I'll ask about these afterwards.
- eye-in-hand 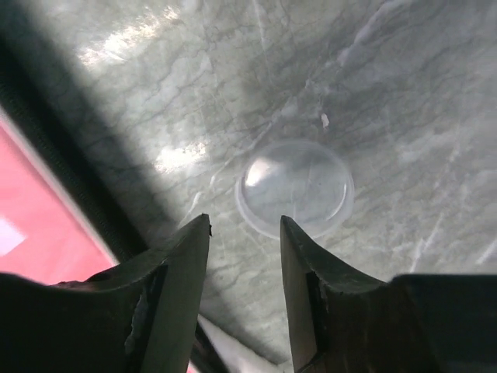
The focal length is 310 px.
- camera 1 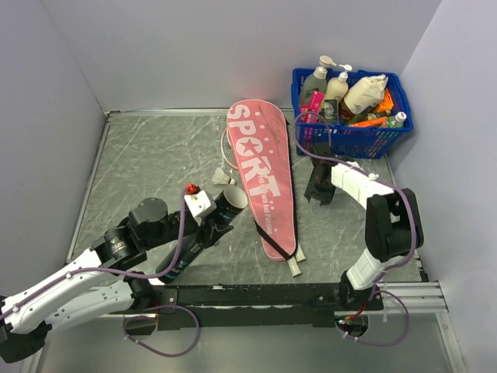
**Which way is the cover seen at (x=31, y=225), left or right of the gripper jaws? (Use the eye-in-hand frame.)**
left

